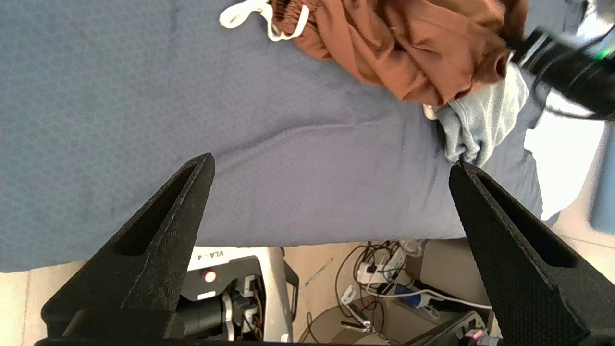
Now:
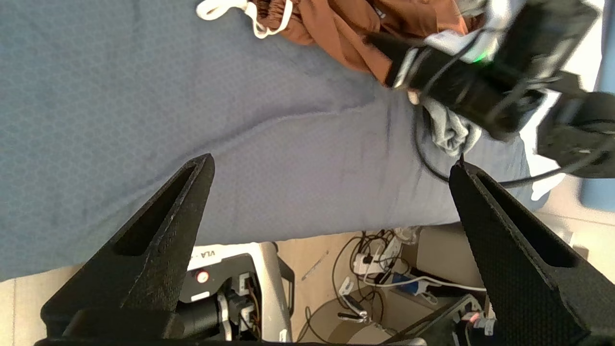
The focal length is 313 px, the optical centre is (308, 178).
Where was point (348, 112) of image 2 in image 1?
[364, 125]
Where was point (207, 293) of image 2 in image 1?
[213, 292]
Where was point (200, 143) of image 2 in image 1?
[223, 149]
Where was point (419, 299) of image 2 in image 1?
[421, 312]
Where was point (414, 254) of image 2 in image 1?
[419, 266]
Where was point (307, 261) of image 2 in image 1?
[311, 267]
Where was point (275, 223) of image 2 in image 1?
[288, 229]
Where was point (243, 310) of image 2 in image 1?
[246, 312]
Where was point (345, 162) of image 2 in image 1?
[359, 173]
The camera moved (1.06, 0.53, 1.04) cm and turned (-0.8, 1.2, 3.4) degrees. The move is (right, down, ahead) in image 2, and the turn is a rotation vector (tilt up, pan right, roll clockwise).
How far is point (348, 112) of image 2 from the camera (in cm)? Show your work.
In image 1: (364, 125)
Lens distortion: small
Without the rotation = (364, 125) rotated by (0.8, -1.2, -3.4) degrees = (354, 118)
Disparity in x = 354 - 348 = 6 px, too small to triangulate
Depth by eye: about 43.2 cm
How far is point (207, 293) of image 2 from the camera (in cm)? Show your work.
In image 1: (213, 292)
Lens distortion: small
Without the rotation = (213, 292) rotated by (0.8, -1.2, -3.4) degrees = (213, 293)
Disparity in x = 213 - 207 = 6 px, too small to triangulate
Depth by eye: about 73.7 cm
